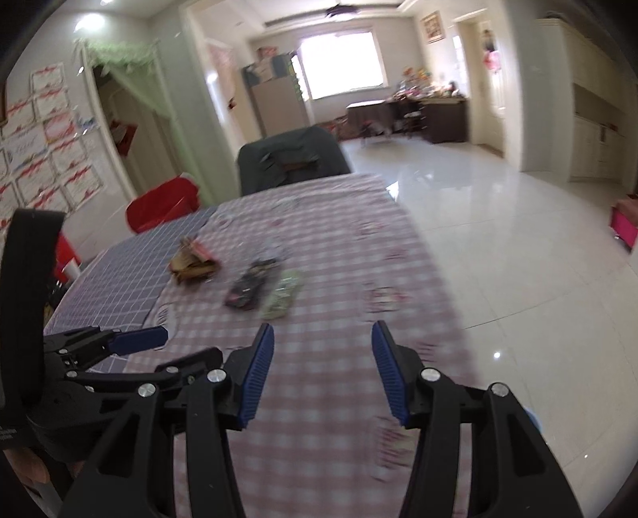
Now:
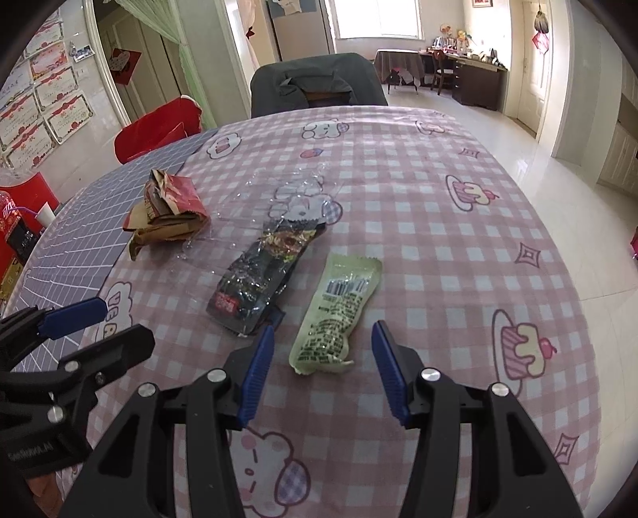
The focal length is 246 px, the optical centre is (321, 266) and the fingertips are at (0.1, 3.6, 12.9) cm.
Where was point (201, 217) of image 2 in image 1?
[216, 264]
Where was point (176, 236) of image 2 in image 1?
[203, 274]
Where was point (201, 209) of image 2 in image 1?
[216, 259]
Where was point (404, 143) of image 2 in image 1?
[333, 206]
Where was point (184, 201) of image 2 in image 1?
[205, 255]
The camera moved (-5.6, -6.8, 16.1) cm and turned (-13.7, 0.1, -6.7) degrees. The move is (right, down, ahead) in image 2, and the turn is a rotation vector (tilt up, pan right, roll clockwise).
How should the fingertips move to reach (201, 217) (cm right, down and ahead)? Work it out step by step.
Same point in image 1: (216, 264)
Lens distortion: too large to triangulate
Estimated depth ≈ 18.5 cm
Right of the camera ≈ -10.0 cm
Down from the camera ≈ -4.1 cm
From the fingertips = (right, down, depth) - fingertips = (-10.0, -4.1, 18.5) - (0.1, 3.6, 12.9) = (-10.1, -7.7, 5.6) cm
Between the fingers? no
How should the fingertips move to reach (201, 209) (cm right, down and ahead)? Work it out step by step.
Same point in image 1: (216, 259)
Lens distortion: too large to triangulate
Estimated depth ≈ 19.9 cm
Right of the camera ≈ -10.8 cm
Down from the camera ≈ -5.2 cm
From the fingertips = (right, down, depth) - fingertips = (-10.8, -5.2, 19.9) - (0.1, 3.6, 12.9) = (-10.9, -8.8, 7.0) cm
Between the fingers? no
